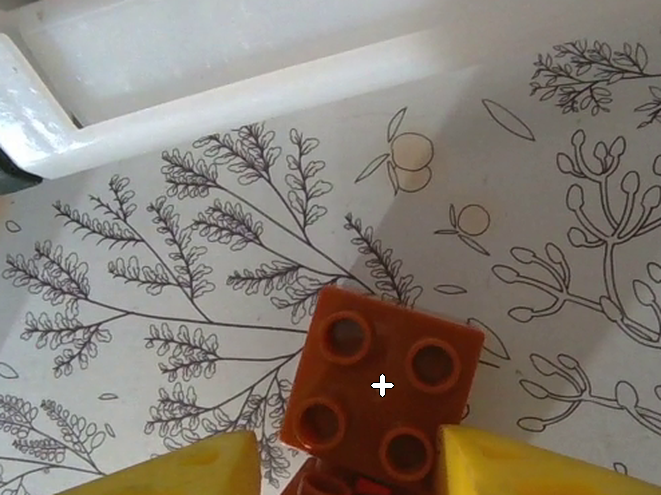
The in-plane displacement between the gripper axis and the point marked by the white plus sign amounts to 0.006 m right and 0.007 m up.
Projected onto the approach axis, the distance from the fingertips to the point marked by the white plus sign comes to 0.011 m.
